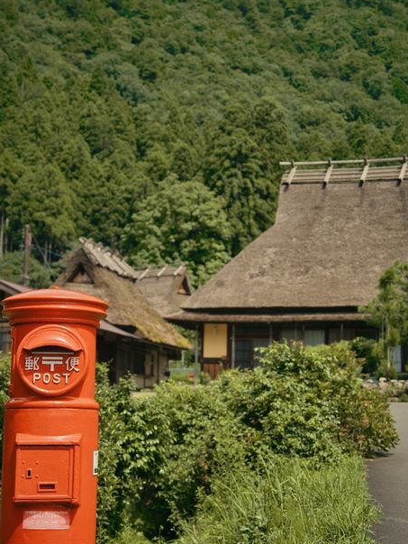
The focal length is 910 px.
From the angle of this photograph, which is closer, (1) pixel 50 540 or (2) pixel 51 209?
(1) pixel 50 540

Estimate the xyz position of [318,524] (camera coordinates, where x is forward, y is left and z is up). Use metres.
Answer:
(8.08, -1.02, -2.26)

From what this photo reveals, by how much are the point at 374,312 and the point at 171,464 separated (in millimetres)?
18901

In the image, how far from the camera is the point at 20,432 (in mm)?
5980

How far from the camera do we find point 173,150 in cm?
7822

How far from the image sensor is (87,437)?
6.12 metres

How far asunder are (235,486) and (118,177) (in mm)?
68727

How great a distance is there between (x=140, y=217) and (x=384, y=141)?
23.6 m

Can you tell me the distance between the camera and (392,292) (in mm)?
28947

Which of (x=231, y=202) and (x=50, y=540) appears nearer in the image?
(x=50, y=540)

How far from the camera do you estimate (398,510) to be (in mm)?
9332

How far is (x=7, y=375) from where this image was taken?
11.3m

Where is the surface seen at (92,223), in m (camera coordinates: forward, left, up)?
(76.97, 9.36, 4.03)

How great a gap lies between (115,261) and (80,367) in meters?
36.0

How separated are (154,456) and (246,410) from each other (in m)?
1.47

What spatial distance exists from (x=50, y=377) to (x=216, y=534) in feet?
11.1

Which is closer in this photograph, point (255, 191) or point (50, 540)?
point (50, 540)

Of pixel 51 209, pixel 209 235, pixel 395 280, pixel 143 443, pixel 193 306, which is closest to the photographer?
pixel 143 443

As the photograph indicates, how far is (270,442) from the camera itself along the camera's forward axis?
36.9 ft

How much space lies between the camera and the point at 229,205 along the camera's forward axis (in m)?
65.7

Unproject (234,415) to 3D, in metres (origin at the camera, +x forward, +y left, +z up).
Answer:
(11.96, -0.40, -1.89)

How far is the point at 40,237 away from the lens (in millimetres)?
79483

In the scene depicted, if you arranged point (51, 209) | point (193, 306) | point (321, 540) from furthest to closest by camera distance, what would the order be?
point (51, 209) > point (193, 306) > point (321, 540)
